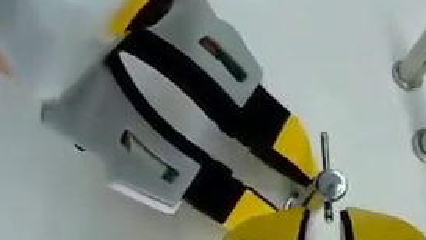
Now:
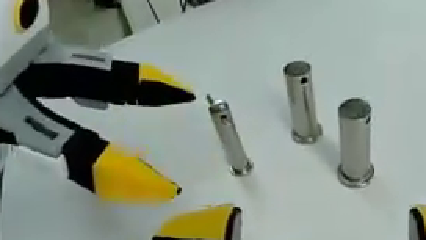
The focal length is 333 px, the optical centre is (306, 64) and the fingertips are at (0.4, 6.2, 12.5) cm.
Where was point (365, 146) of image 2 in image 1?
out of view
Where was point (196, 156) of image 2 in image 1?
[290, 31]
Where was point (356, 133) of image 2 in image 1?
out of view
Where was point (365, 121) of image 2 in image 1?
out of view
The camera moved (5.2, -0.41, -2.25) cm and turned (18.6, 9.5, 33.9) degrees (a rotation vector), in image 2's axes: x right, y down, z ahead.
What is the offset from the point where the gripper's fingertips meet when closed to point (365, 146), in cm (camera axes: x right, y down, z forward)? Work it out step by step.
Match in image 1: out of view, so can't triangulate
Depth by eye ≈ 20.3 cm
Right of the camera ≈ 3.7 cm
Down from the camera ≈ 5.2 cm
From the fingertips = (right, down, depth) - fingertips = (3.7, 5.2, 20.3) - (0.4, 6.2, 12.5) = (3.3, -1.0, 7.8) cm
If I closed now, would that point be between the fingertips? no
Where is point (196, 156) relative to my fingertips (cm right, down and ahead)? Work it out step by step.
Match in image 1: (290, 31)
Lens distortion: too large to triangulate
Depth by eye ≈ 25.7 cm
Right of the camera ≈ -9.0 cm
Down from the camera ≈ 7.6 cm
From the fingertips = (right, down, depth) - fingertips = (-9.0, 7.6, 25.7) - (0.4, 6.2, 12.5) = (-9.4, 1.4, 13.2) cm
If I closed now, would that point be between the fingertips? no
